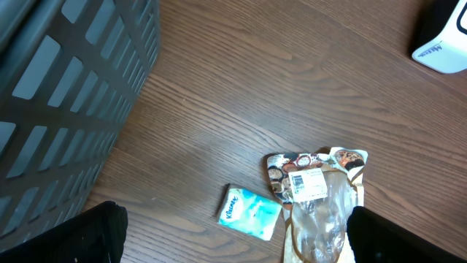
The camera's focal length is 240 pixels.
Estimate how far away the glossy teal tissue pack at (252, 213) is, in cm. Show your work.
Physical size ≈ 7.7 cm
Edge pixels: (223, 203), (275, 222)
Size in the image = √((275 − 223)² + (222 − 203)²) = 55 px
Depth = focal length × physical size / size in the image = 240 × 7.7 / 55 = 33.6 cm
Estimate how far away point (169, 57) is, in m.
0.335
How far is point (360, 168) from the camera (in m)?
0.353
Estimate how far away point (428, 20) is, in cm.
39.4
